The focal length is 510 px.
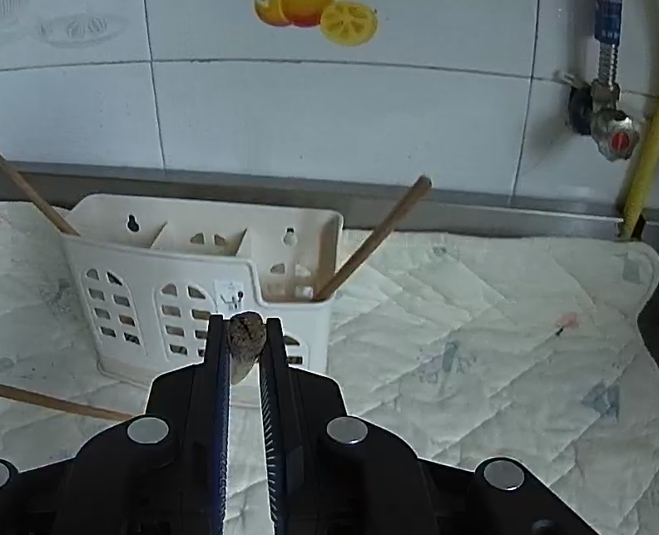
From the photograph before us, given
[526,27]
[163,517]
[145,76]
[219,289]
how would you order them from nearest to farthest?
[163,517] → [219,289] → [526,27] → [145,76]

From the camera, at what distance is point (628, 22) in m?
0.34

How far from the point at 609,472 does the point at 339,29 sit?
1.338 ft

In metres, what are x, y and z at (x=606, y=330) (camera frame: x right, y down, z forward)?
(0.277, 0.069, 0.454)

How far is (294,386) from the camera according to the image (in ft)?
0.32

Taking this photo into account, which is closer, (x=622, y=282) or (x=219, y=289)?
(x=219, y=289)

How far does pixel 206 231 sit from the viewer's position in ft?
1.22

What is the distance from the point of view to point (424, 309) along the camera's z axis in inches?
18.47

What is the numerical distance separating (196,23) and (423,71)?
195 mm

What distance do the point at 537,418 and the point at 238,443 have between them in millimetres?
235

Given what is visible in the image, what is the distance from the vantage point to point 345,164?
17.68 inches

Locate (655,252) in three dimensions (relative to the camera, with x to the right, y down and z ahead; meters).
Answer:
(0.314, -0.003, 0.418)

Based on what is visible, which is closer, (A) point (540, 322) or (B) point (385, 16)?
(B) point (385, 16)

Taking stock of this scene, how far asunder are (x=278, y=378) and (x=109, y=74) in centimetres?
42.3

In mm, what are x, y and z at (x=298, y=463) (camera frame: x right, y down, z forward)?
(-4, 31, 78)

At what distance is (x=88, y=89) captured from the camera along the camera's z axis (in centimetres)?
42.9

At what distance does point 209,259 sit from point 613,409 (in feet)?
1.16

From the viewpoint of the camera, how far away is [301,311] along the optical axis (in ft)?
1.09

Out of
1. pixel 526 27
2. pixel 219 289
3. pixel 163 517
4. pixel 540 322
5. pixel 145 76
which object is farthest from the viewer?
pixel 540 322

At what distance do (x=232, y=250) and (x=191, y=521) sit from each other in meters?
0.32

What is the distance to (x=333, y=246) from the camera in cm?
34.8

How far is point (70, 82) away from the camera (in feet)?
1.40

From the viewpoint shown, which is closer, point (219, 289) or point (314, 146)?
point (219, 289)
